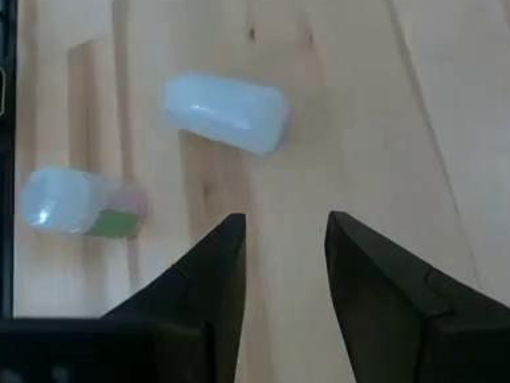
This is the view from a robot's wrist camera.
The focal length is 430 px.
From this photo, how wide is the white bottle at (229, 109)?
3.1 cm
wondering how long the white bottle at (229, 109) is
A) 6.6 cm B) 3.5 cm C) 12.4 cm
A) 6.6 cm
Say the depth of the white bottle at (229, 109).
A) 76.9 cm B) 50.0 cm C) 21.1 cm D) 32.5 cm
C) 21.1 cm
